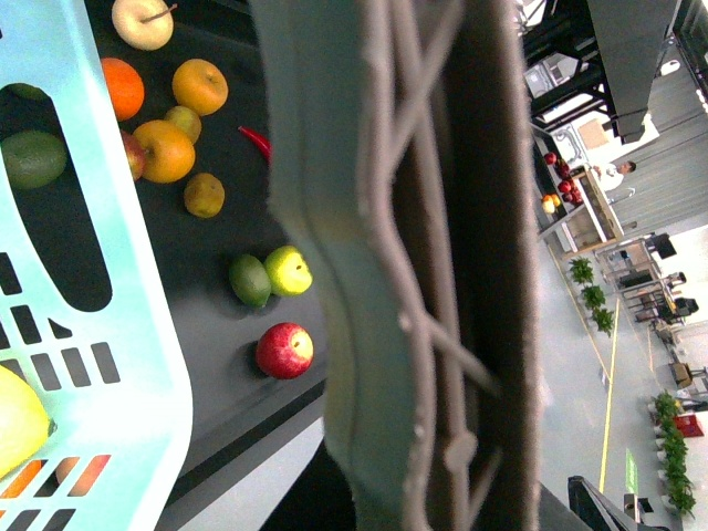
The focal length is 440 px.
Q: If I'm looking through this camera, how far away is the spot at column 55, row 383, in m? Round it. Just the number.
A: 0.24
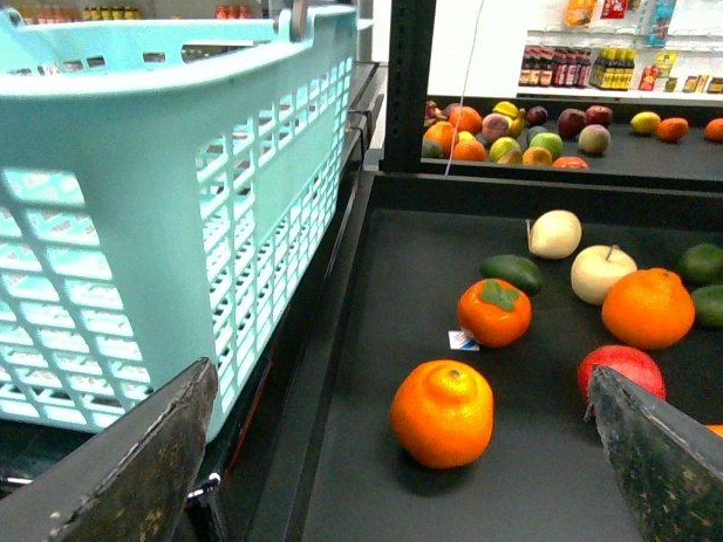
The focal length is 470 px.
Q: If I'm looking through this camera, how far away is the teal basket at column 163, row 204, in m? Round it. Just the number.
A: 0.16
